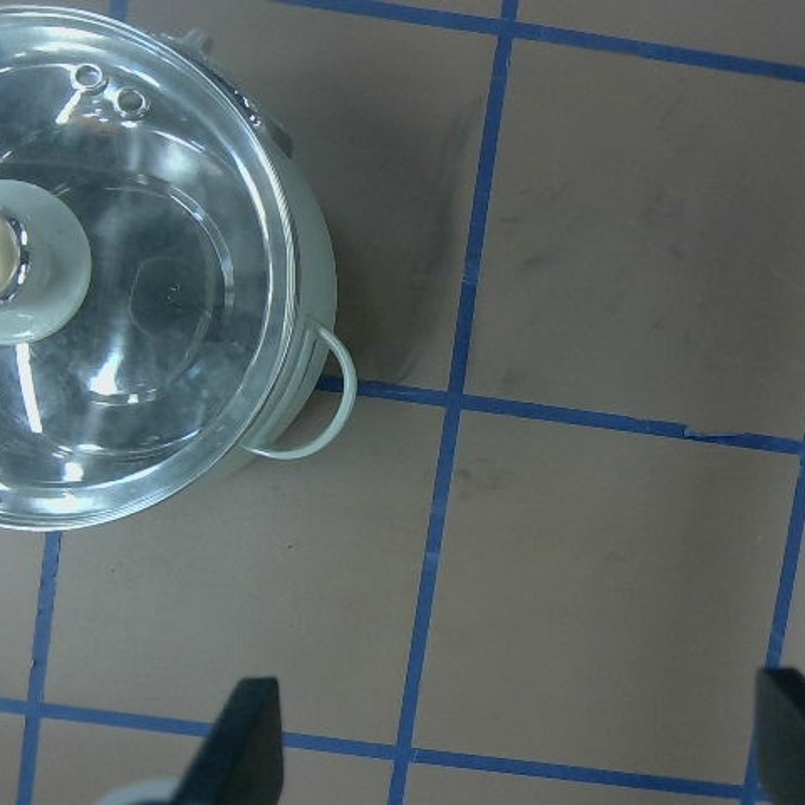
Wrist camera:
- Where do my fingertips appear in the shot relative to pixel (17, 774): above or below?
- In the shot, the fingertips are above pixel (17, 774).
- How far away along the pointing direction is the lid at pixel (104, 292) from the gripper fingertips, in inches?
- Close to 9.6 in.
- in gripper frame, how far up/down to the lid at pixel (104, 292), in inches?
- Move the gripper 3.6 in up.
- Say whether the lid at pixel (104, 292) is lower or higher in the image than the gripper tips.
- In the image, the lid at pixel (104, 292) appears higher than the gripper tips.
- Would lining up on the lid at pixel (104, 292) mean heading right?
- No.
